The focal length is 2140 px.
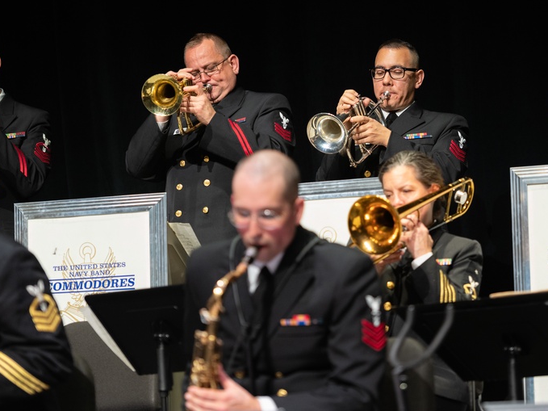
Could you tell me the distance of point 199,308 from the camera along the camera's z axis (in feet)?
22.9

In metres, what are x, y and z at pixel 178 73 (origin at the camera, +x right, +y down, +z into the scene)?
(-0.50, -0.70, 11.32)

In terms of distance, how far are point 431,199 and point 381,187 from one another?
3.37 feet

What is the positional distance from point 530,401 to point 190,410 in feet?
12.5

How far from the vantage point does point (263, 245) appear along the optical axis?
6443mm

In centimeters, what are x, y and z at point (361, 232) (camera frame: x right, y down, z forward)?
(36, 11, 884)

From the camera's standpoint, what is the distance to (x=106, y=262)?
10980mm

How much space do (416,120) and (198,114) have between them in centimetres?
136

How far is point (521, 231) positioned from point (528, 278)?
0.24 metres

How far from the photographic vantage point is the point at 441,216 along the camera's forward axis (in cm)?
970

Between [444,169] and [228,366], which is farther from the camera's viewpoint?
[444,169]

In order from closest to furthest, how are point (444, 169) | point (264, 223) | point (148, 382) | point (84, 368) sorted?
point (264, 223)
point (84, 368)
point (148, 382)
point (444, 169)

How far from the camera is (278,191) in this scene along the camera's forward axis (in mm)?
6399

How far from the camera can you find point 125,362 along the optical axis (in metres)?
9.09

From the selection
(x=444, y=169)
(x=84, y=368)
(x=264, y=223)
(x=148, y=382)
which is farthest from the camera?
(x=444, y=169)

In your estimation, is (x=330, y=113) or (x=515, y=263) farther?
(x=330, y=113)

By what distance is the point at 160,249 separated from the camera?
34.9ft

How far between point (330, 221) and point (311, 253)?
3709 mm

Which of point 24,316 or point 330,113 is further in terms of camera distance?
point 330,113

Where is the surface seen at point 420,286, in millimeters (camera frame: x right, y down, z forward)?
(603, 331, 8763)

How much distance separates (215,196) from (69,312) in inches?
38.7

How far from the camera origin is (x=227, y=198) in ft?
37.0

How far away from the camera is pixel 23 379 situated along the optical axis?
671cm
